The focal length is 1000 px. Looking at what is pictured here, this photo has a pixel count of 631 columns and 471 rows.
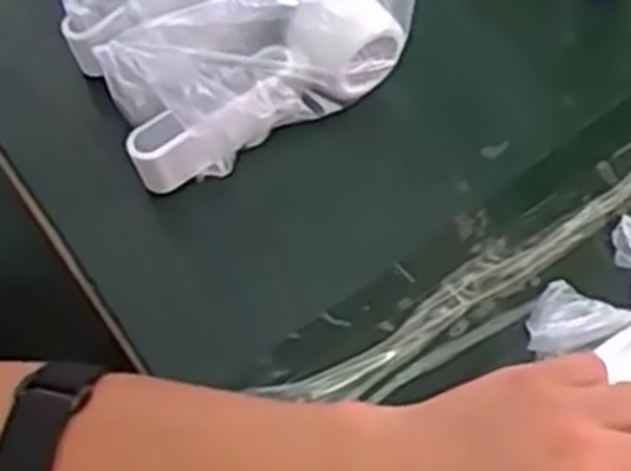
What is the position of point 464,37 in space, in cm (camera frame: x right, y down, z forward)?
(9.3, -12.4, 61.6)

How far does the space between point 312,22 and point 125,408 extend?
25.1 cm

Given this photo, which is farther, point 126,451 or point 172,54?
point 172,54

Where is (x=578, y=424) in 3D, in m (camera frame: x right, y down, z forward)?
(0.098, 0.071, 0.372)

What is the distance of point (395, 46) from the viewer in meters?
0.582

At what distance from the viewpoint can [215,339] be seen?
535 millimetres

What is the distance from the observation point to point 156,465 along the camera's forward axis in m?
0.389

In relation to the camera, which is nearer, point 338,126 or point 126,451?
point 126,451

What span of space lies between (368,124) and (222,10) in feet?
0.366

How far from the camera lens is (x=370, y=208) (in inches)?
22.19

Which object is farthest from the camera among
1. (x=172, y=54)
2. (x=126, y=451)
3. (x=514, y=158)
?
(x=514, y=158)

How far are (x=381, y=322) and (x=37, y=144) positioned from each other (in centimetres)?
23.7

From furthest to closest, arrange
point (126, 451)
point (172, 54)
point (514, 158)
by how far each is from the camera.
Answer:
point (514, 158)
point (172, 54)
point (126, 451)

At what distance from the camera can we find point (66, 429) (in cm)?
38.9

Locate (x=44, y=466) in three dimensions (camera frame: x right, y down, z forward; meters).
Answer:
(-0.098, 0.084, 0.386)

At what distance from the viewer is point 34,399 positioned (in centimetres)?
39.2

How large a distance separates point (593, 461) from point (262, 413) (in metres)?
0.125

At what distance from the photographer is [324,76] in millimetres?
563

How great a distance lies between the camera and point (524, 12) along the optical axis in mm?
620

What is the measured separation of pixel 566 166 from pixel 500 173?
0.126 ft

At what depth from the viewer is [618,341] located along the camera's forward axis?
46.6 cm

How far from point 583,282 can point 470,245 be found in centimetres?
6.5

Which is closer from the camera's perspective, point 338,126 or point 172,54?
point 172,54
